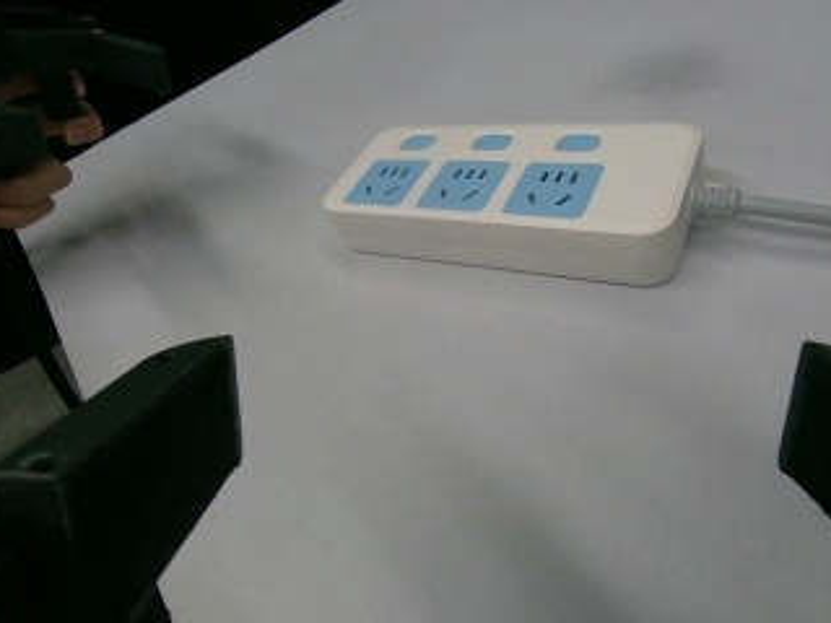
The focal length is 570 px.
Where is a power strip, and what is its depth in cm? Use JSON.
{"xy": [554, 201], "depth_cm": 22.5}
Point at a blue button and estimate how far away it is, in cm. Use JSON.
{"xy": [575, 141], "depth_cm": 24.9}
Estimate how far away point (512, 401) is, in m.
0.204
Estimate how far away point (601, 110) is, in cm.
31.0
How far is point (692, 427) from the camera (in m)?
0.178
